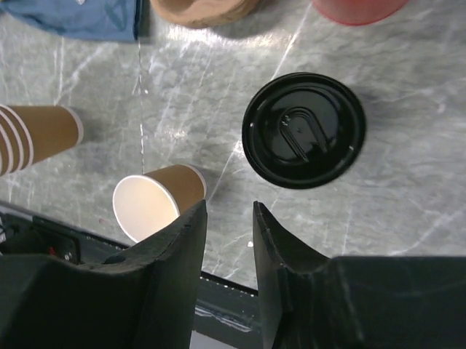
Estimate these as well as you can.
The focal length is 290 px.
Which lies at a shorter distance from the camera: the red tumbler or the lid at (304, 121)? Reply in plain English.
Pretty sure it's the lid.

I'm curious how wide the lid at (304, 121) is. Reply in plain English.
Around 9.0 cm across.

